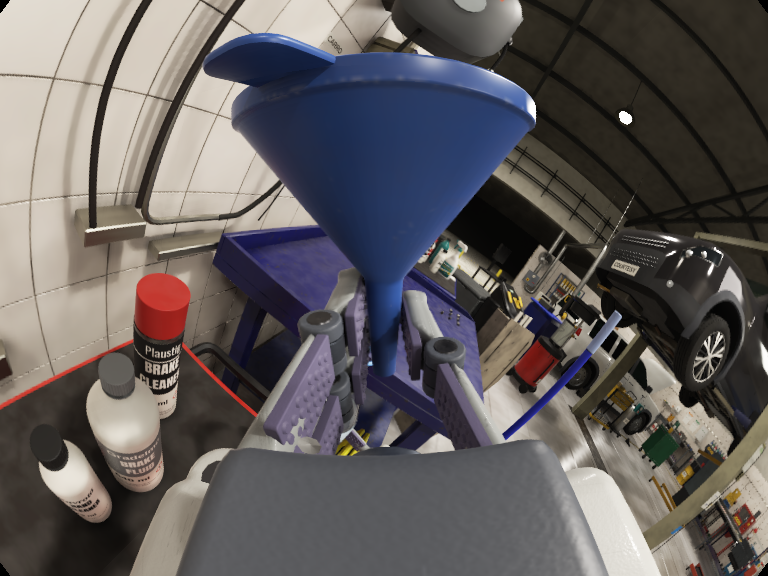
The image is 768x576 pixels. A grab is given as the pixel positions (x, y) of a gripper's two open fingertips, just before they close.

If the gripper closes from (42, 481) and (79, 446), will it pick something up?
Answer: Yes

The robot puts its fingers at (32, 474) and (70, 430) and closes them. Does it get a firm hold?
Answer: Yes

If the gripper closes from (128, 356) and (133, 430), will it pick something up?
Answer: Yes

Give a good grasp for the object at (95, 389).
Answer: [[83, 402], [157, 395]]

